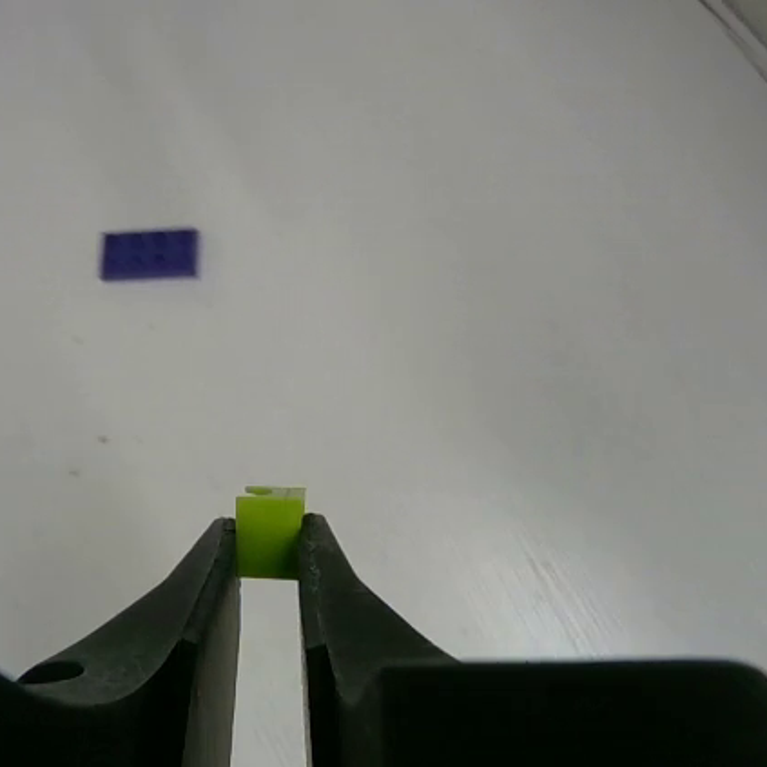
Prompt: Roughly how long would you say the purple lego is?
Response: 64 mm

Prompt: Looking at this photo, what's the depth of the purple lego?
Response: 466 mm

